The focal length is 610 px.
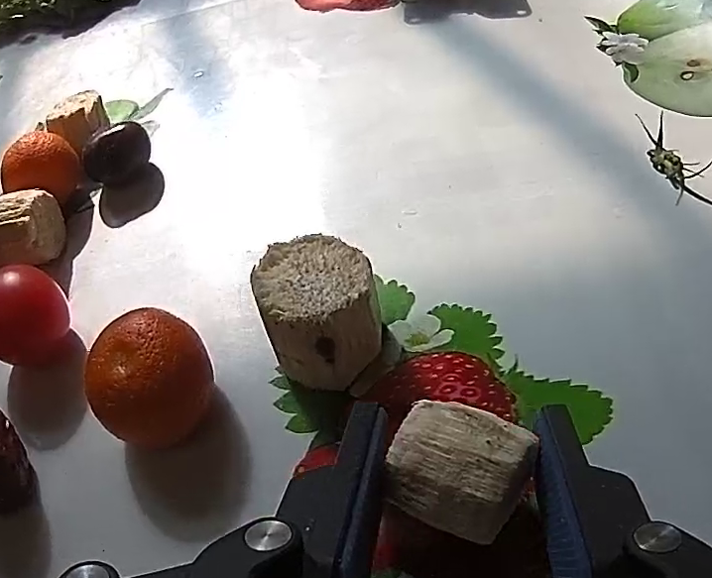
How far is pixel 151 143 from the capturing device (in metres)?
0.231

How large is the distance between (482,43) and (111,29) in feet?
0.728

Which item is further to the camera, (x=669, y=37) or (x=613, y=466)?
(x=669, y=37)

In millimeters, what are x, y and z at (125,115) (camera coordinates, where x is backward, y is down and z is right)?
(-251, -75, -105)

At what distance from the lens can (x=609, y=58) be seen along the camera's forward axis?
8.60 inches

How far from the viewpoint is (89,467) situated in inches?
5.76

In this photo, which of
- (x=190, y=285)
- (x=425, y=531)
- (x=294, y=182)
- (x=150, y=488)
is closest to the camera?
(x=425, y=531)

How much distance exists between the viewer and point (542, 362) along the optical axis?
0.142 meters

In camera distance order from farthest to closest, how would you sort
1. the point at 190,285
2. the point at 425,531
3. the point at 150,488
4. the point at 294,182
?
1. the point at 294,182
2. the point at 190,285
3. the point at 150,488
4. the point at 425,531

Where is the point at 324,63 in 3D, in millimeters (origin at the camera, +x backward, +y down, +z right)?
(-246, -95, -15)

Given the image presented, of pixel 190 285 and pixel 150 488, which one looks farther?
pixel 190 285

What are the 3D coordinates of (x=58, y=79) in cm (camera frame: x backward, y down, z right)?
(-29.0, -10.9, -16.6)

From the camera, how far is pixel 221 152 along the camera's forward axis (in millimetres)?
218

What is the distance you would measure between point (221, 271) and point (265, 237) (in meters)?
0.017

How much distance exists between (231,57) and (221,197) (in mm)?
101

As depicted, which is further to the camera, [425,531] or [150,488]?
[150,488]

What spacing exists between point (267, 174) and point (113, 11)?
0.746 ft

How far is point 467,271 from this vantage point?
0.537 ft

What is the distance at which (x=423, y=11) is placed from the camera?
265 millimetres

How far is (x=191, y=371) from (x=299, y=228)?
0.064 metres

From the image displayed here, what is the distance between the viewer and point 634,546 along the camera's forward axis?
0.069 m

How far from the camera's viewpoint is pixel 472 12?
257mm

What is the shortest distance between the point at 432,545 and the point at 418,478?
0.93 inches
